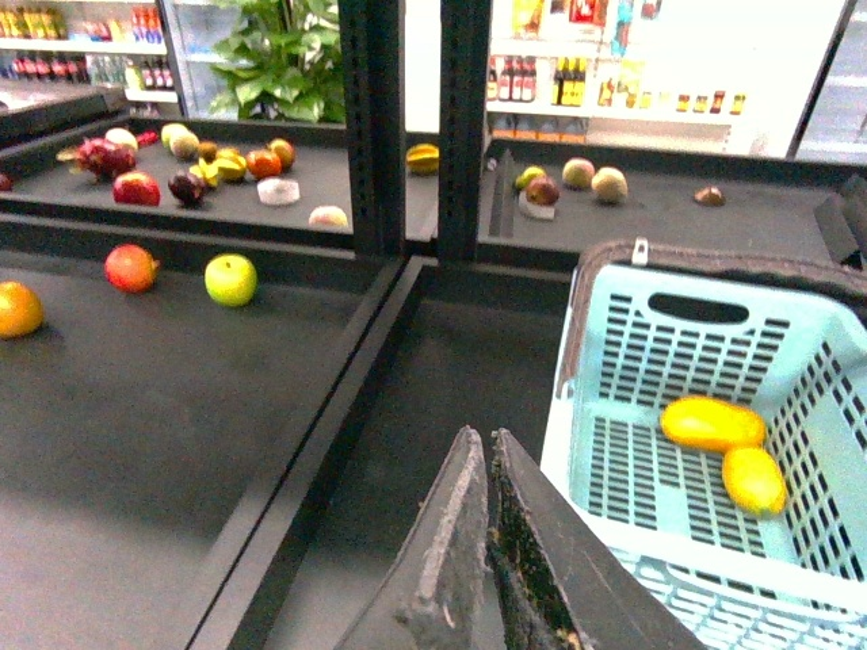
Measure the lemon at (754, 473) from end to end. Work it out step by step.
Physical size ≈ 7.4 cm
Edge pixels: (754, 446), (754, 515)
Apparent size = 515 - 446 = 69 px
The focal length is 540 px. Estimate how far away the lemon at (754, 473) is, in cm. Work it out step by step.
Depth = focal length × physical size / apparent size = 540 × 7.4 / 69 = 57.9 cm
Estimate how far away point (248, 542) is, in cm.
48.8
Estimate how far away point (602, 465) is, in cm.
62.4
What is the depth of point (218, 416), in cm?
70.3
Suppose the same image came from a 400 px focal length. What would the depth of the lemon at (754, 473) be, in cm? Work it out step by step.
Depth = focal length × physical size / apparent size = 400 × 7.4 / 69 = 42.9 cm
